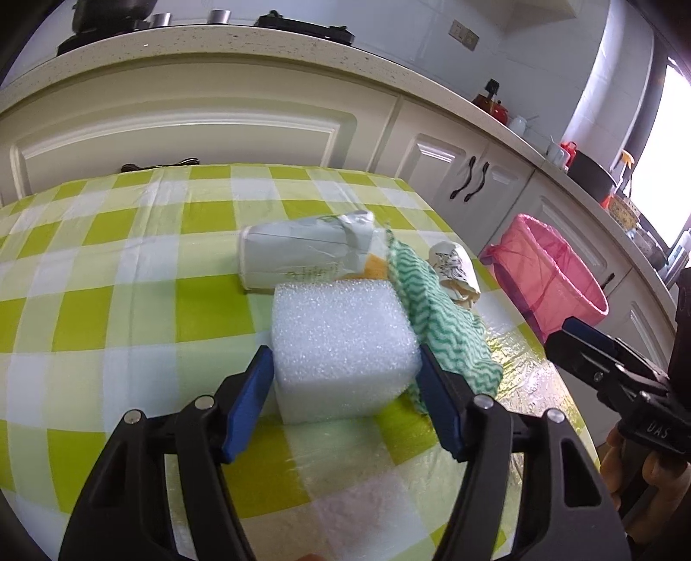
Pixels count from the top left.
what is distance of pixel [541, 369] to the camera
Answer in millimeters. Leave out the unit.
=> 237
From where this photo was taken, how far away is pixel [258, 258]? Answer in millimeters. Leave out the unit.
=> 166
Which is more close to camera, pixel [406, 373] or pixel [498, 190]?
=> pixel [406, 373]
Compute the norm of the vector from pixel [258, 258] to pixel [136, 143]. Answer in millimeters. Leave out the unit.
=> 315
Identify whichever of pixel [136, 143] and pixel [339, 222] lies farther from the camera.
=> pixel [136, 143]
